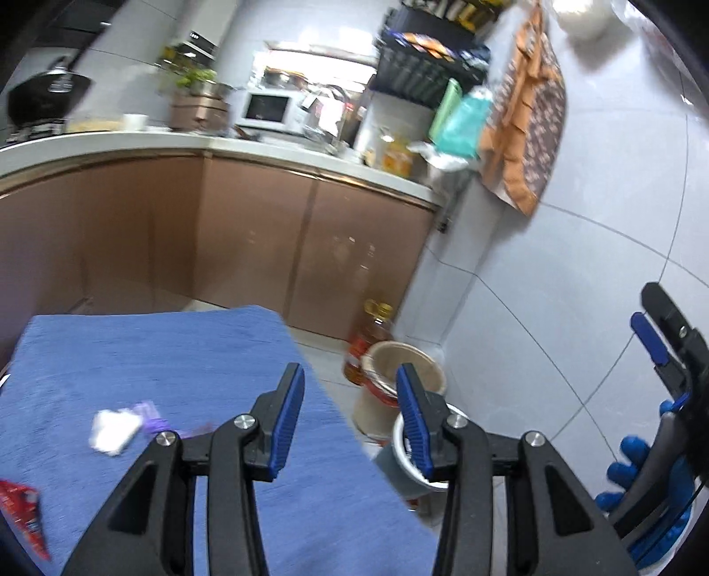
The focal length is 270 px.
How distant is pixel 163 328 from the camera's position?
419 millimetres

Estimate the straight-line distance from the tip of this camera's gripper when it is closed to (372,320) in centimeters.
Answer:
92.8

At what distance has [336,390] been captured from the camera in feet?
3.409

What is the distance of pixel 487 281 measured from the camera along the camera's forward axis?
77.7cm

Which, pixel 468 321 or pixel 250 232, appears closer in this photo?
pixel 468 321

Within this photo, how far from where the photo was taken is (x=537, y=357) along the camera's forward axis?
1.604ft

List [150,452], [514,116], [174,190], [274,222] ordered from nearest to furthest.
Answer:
[150,452] < [514,116] < [174,190] < [274,222]

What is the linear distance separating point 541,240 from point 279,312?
101.0cm

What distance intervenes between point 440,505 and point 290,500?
24.96 inches

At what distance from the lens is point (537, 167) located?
534 millimetres

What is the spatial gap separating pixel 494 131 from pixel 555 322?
1.655 ft

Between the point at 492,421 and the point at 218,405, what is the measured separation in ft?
2.049

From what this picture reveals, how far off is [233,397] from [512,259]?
745mm

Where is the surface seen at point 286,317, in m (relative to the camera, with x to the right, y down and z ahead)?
(-0.278, 0.078, 1.159)

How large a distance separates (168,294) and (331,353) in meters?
0.745

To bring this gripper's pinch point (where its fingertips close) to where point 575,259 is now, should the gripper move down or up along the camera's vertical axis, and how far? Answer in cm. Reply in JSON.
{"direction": "up", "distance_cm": 11.9}

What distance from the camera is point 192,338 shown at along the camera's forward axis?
0.431 metres

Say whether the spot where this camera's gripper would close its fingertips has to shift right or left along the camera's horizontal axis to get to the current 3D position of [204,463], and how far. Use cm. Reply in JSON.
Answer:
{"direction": "left", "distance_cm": 4.3}

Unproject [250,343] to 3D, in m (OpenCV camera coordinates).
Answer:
(-0.184, 0.081, 0.473)

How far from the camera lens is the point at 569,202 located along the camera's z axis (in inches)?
17.79

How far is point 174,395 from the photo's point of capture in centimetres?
32.2

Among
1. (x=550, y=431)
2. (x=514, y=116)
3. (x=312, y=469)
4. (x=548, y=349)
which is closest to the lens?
(x=312, y=469)

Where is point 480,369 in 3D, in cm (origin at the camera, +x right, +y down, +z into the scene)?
(37.3, 20.3, 69.9)

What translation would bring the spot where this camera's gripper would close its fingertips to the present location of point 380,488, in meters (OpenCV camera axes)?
(0.041, 0.218, 0.168)

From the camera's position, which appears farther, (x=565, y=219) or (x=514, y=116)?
(x=514, y=116)

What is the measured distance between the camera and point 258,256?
1026 mm

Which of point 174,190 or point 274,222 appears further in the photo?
point 274,222
